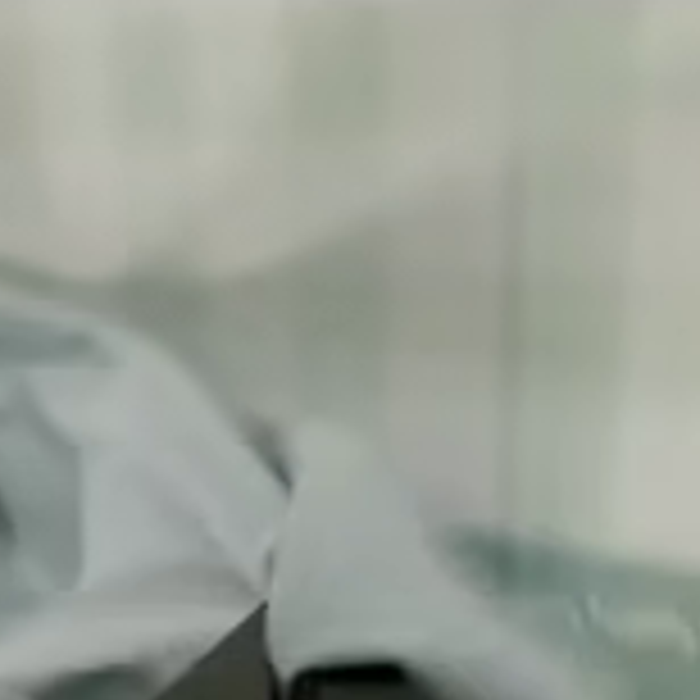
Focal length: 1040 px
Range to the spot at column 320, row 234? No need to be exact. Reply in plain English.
Looks like 35 centimeters.
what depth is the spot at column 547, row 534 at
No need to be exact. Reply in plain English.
Its depth is about 33 centimeters.
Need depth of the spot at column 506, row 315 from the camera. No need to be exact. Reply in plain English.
Roughly 32 centimeters from the viewpoint.
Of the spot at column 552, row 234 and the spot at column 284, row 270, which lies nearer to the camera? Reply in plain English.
The spot at column 552, row 234 is closer.
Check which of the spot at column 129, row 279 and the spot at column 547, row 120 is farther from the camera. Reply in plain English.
I'd go with the spot at column 129, row 279.
